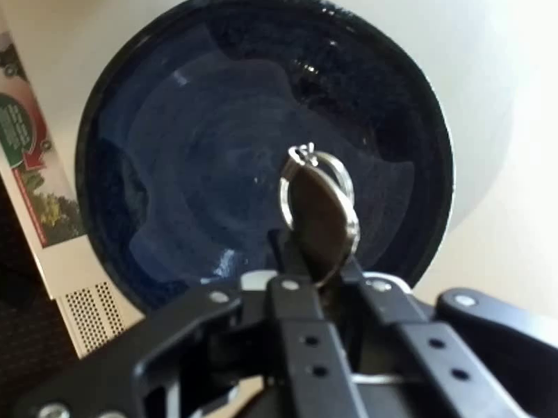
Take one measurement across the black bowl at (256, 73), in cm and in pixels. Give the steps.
Actual size ≈ 18.0 cm
Edges: (76, 161), (445, 124)
Size in the image = √((445 − 76)² + (161 − 124)²) = 371 px
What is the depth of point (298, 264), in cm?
14.2
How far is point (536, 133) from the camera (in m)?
0.314
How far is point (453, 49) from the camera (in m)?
0.305
